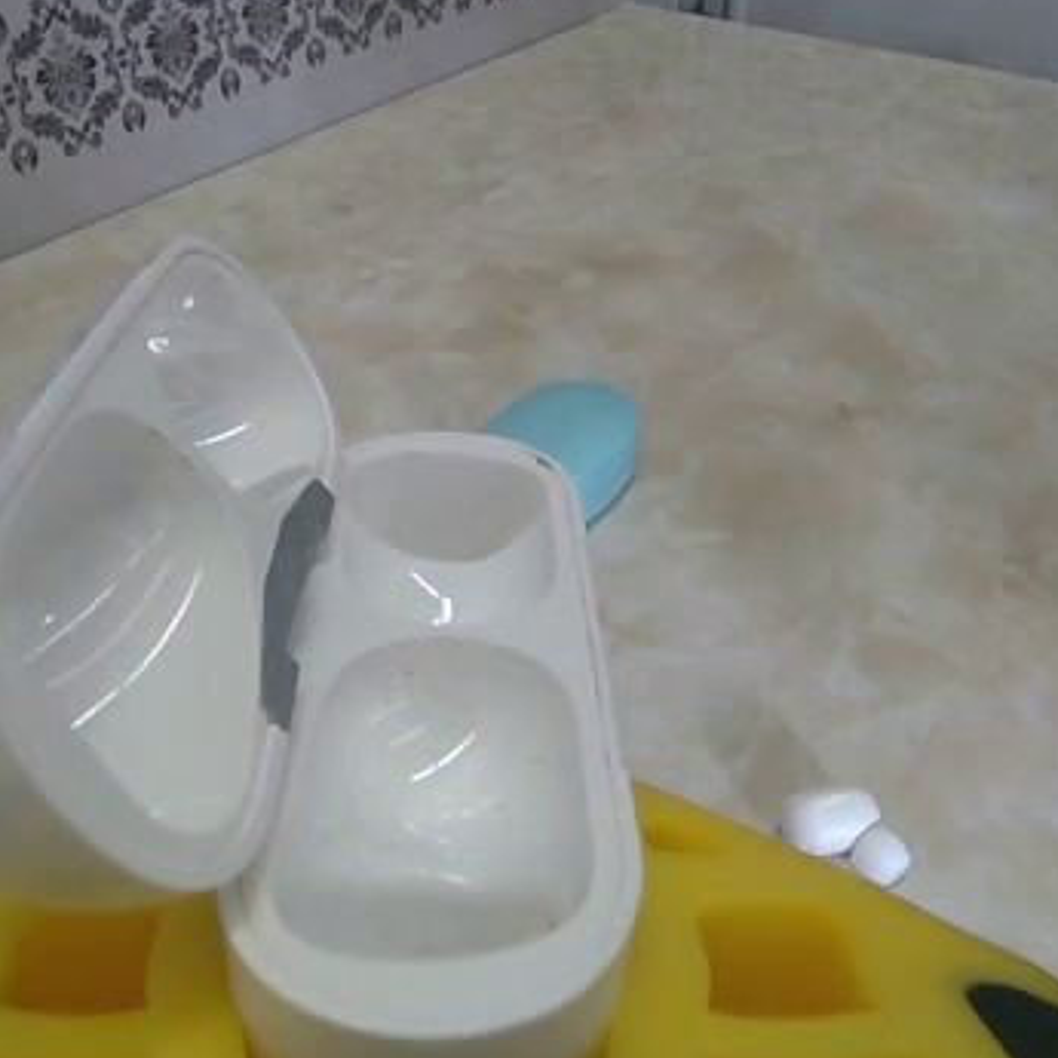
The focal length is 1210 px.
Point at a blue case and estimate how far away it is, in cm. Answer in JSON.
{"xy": [584, 424], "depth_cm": 36.7}
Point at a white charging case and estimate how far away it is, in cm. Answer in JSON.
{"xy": [203, 648], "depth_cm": 6.7}
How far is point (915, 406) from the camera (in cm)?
41.1
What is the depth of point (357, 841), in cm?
6.4
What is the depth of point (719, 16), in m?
0.869
